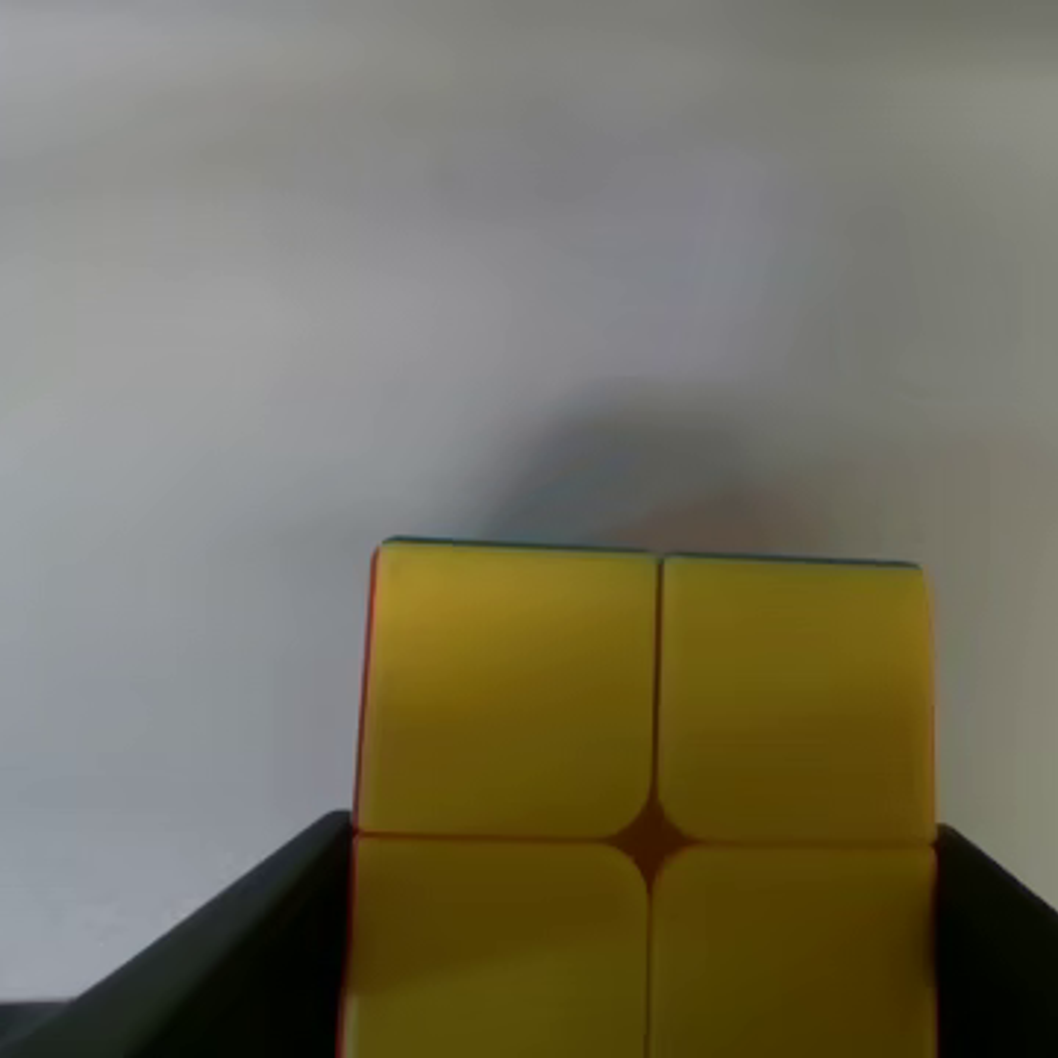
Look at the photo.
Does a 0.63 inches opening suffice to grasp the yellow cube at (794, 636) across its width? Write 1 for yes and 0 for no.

0

